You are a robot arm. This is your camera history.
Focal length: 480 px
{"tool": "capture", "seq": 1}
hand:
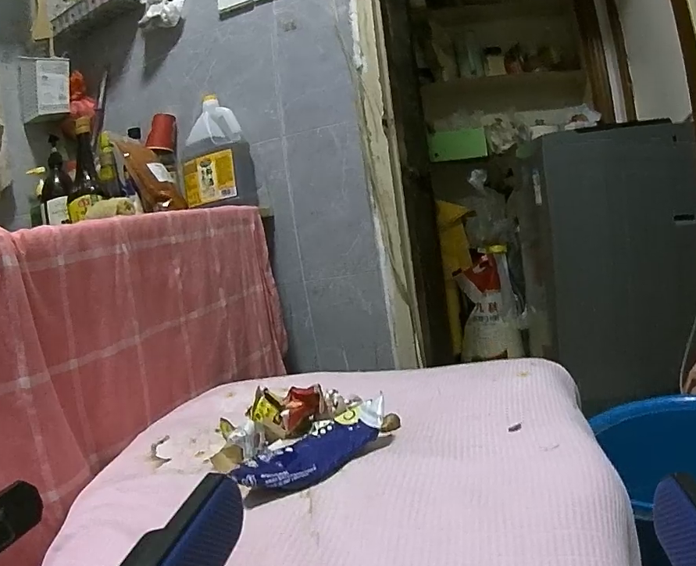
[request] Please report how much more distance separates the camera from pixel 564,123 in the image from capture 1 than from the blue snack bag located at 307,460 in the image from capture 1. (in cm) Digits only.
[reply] 160.1
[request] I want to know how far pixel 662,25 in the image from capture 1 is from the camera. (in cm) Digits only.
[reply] 117.8
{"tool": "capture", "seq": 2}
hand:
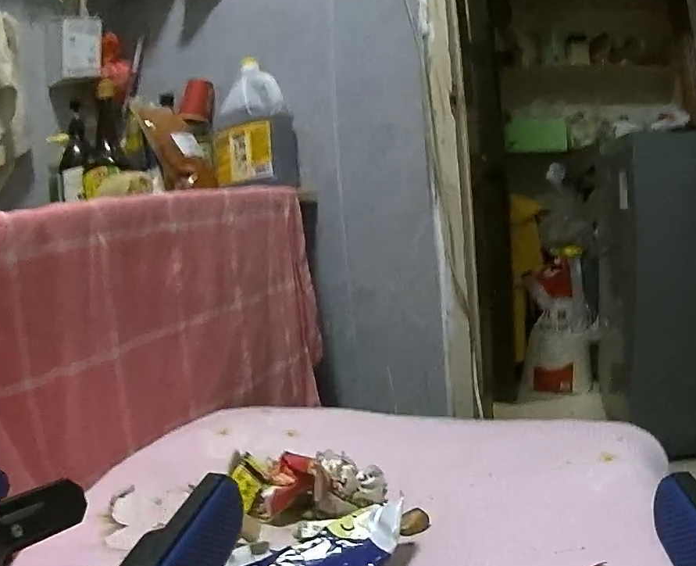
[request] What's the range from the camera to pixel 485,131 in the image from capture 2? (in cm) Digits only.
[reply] 147.0
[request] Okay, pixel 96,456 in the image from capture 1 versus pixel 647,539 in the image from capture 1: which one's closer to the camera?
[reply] pixel 647,539 in the image from capture 1
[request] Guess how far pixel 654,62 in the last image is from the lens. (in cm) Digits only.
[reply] 155.3
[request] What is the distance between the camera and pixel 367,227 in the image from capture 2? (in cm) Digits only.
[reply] 80.5
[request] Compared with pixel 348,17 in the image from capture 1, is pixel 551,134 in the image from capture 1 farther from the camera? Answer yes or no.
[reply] yes
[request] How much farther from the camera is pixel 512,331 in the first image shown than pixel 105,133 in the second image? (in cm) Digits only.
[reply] 98.7
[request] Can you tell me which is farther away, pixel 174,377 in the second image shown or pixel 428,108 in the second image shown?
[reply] pixel 428,108 in the second image shown
